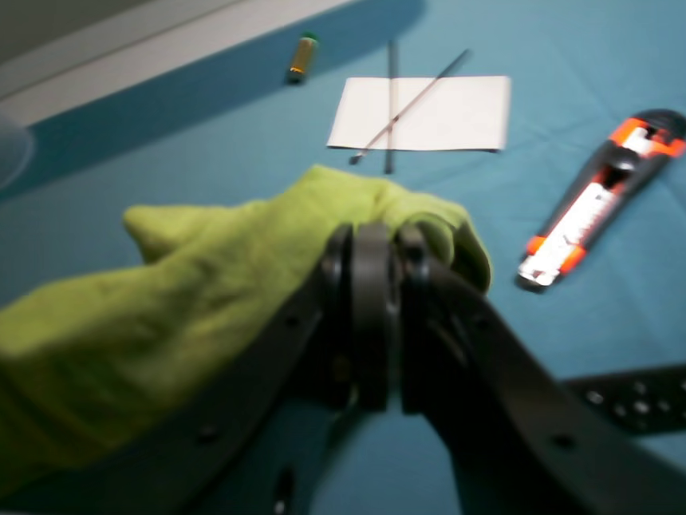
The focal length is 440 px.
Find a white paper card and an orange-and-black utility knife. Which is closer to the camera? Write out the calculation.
White paper card: at (455, 121), depth ≈ 35.5 cm
Orange-and-black utility knife: at (646, 143), depth ≈ 29.8 cm
Comparison: 29.8 < 35.5
Answer: orange-and-black utility knife
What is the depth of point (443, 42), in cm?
39.9
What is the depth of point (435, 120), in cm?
35.9
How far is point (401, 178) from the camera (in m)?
0.34
